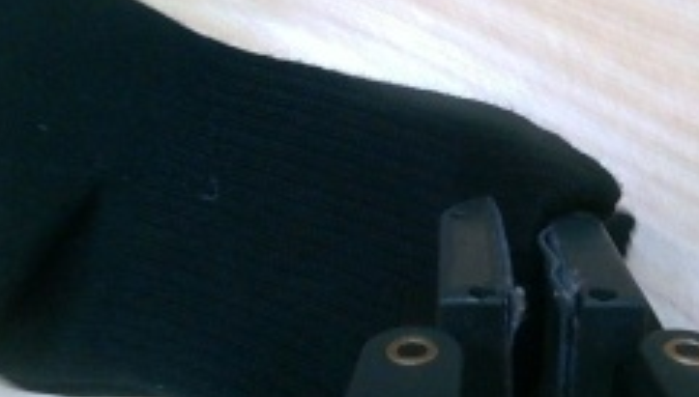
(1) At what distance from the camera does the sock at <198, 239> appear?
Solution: 16 cm from the camera.
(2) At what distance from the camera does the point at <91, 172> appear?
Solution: 18 cm from the camera.
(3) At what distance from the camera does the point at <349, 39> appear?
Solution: 19 cm from the camera.
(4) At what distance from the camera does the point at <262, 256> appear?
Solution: 15 cm from the camera.
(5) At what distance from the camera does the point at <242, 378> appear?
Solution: 13 cm from the camera.
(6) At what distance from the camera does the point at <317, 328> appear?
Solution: 13 cm from the camera.
